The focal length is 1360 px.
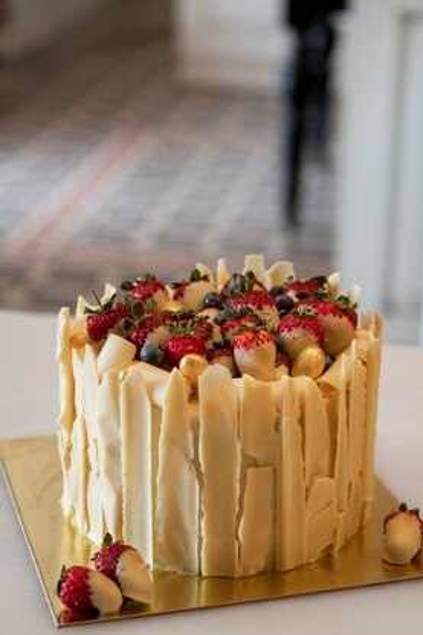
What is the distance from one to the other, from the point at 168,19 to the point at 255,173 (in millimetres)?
3527

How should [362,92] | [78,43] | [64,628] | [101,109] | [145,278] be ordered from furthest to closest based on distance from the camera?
[78,43], [101,109], [362,92], [145,278], [64,628]

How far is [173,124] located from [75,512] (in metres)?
5.05

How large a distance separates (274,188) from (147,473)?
13.6ft

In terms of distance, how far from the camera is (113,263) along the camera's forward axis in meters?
4.35

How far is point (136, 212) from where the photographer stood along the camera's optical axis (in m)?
4.89

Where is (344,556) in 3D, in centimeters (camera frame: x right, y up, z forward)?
(12, -21, 119)

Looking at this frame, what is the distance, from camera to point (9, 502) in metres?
1.28

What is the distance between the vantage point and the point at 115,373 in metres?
1.13

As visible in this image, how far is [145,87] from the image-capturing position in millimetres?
6840

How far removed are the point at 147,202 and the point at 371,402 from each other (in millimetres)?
3848

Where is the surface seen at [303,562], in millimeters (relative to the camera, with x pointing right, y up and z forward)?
(79, -210, 1167)

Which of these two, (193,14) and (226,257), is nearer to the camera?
(226,257)

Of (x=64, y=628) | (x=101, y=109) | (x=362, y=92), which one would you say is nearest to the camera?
(x=64, y=628)

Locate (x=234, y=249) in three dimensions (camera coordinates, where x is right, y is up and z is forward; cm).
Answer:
(8, 23, 450)

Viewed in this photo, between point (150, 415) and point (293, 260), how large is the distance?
331 cm

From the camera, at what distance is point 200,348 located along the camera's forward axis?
1.16 meters

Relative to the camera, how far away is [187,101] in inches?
261

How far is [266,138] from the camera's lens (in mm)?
6014

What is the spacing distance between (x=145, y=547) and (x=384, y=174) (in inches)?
94.5

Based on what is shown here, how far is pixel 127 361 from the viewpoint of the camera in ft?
3.83

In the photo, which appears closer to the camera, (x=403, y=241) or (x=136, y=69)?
(x=403, y=241)

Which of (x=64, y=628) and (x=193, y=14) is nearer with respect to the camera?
(x=64, y=628)
